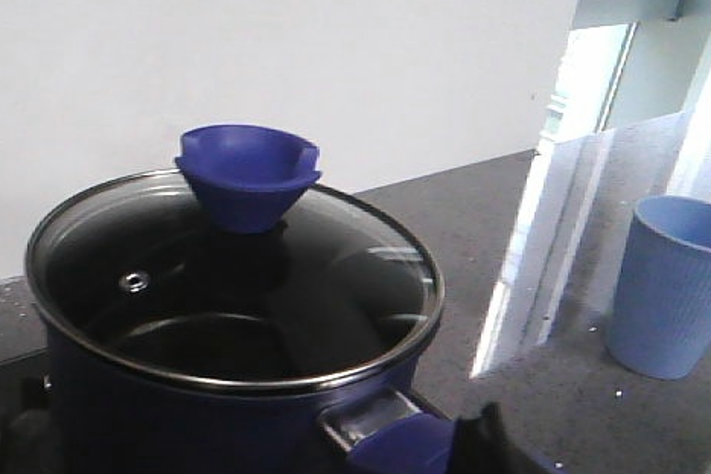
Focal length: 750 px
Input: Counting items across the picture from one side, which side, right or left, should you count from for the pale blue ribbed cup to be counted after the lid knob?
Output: Left.
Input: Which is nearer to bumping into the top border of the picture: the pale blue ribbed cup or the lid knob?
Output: The lid knob.
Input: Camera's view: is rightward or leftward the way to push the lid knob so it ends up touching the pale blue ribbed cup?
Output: Rightward.
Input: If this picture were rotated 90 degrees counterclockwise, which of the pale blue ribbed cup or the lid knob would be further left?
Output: The lid knob.
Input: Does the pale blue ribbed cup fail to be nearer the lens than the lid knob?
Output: Yes.
